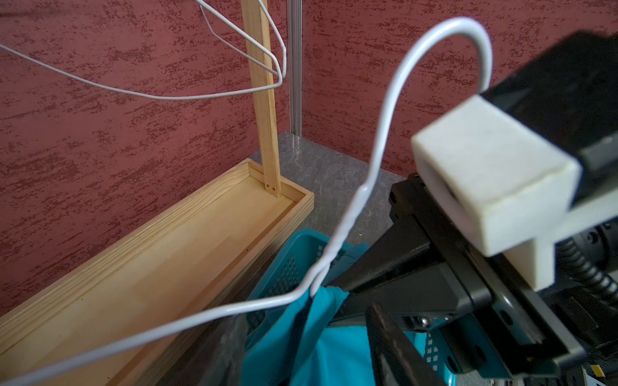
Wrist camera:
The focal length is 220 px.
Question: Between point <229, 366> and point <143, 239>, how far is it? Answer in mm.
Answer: 488 millimetres

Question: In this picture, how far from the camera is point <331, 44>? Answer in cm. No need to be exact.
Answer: 64 centimetres

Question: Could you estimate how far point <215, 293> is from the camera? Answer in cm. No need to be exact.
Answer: 36 centimetres

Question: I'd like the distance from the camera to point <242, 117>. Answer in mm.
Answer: 642 millimetres

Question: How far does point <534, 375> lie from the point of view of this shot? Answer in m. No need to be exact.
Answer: 0.09 metres

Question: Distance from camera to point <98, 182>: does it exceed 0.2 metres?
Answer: yes

